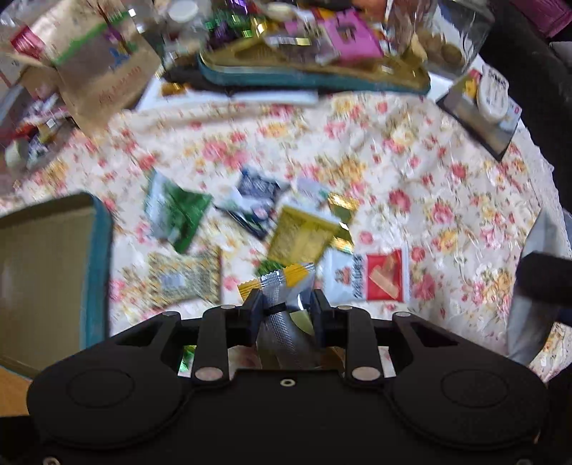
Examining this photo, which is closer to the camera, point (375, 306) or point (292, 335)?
point (292, 335)

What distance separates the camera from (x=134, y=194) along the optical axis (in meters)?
0.249

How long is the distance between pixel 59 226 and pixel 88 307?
137 mm

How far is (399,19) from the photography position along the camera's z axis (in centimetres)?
26.4

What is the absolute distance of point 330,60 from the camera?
0.228 metres

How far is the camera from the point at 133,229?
0.236m

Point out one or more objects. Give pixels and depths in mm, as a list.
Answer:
- silver-and-yellow snack packet (282, 283): 151 mm
- floral tablecloth (411, 168): 259 mm
- teal-rimmed tin (97, 265): 199 mm
- green packet (179, 211): 218 mm

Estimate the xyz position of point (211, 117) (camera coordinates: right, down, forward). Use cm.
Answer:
(-8.6, -12.8, 26.7)

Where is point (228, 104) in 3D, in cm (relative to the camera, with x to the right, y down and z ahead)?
(-6.7, -14.2, 26.7)

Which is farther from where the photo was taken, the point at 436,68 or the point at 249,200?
the point at 436,68

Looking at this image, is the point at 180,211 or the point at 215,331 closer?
the point at 215,331

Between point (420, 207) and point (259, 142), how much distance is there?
180 mm

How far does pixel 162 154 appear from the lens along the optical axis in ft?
0.868

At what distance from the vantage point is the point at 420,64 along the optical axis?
0.267 metres

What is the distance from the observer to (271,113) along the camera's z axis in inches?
11.01

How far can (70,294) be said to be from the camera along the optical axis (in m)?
0.207

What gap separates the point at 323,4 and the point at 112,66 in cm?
29.7

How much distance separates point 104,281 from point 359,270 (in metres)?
0.236
